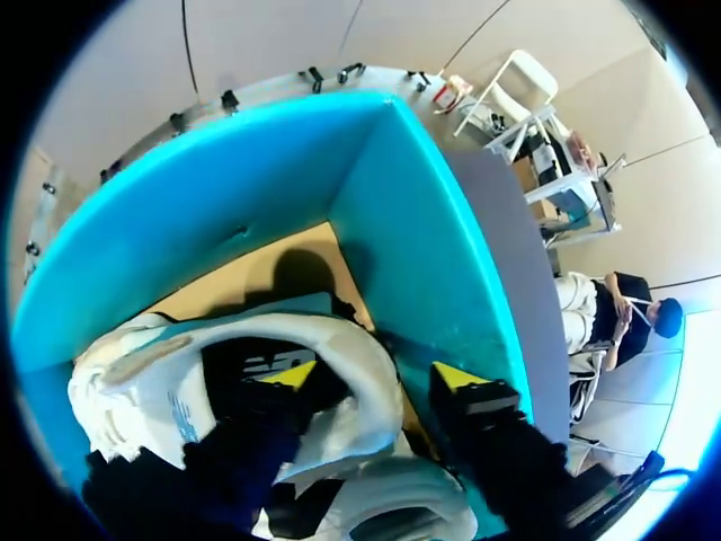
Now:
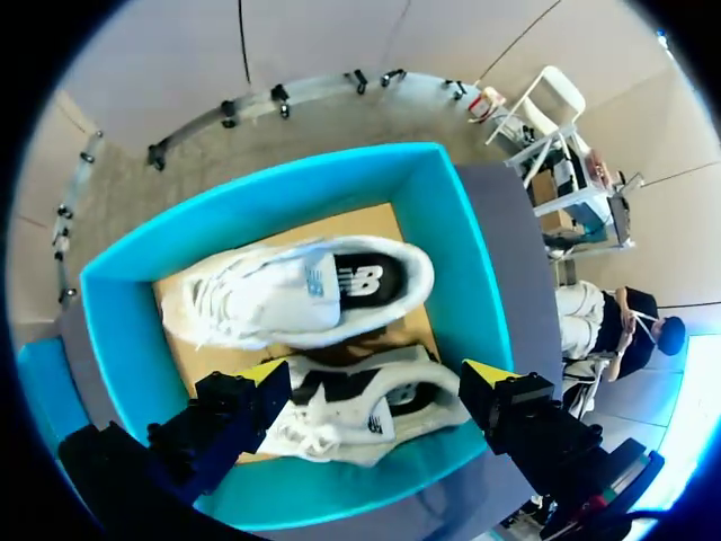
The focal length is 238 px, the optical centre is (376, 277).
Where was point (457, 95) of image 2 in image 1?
[421, 86]
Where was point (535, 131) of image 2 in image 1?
[506, 118]
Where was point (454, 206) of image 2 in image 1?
[441, 234]
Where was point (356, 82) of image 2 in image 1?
[311, 81]
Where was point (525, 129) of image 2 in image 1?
[494, 117]
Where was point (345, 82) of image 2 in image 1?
[299, 82]
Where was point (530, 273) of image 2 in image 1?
[532, 289]
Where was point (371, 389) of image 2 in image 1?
[323, 527]
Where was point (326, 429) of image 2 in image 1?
out of view
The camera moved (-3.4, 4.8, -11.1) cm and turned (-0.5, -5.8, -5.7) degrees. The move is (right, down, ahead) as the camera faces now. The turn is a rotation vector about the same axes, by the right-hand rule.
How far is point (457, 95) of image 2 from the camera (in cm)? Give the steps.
Same point in image 1: (421, 86)
Lens distortion: too large to triangulate
Depth by eye ≈ 135.9 cm
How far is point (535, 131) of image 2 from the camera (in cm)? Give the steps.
Same point in image 1: (506, 118)
Lens distortion: too large to triangulate
Depth by eye ≈ 150.2 cm
